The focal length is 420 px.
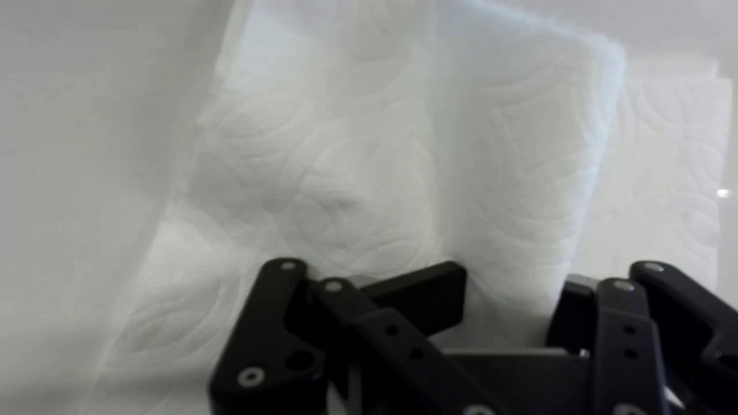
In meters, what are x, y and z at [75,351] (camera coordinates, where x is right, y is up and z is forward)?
(-0.092, -0.044, 0.131)

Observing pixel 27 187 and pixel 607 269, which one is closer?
pixel 27 187

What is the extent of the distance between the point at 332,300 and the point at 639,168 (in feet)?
0.476

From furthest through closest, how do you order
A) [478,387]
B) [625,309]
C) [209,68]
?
[209,68] → [625,309] → [478,387]

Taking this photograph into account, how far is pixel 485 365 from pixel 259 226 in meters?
0.086

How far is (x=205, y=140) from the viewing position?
0.133 m

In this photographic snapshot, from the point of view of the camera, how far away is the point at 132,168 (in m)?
0.126

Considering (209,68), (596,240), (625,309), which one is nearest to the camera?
(625,309)

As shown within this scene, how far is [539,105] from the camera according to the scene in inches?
5.25

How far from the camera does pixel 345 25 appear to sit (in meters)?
0.142

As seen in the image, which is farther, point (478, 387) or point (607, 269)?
point (607, 269)

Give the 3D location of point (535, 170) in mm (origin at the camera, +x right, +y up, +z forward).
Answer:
(52, 13, 136)

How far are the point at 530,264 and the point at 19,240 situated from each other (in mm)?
152

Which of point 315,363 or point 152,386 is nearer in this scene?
point 315,363

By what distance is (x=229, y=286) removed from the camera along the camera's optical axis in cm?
14.1

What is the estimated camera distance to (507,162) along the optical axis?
13.8 cm

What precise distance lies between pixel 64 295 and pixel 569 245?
15.6cm

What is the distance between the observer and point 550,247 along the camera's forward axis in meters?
0.134

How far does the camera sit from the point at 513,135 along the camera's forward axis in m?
0.136

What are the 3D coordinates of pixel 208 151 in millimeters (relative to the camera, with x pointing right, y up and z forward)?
(-51, 18, 134)

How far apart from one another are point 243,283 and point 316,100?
0.219ft

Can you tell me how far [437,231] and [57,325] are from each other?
0.409 ft

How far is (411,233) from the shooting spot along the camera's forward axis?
0.499 feet
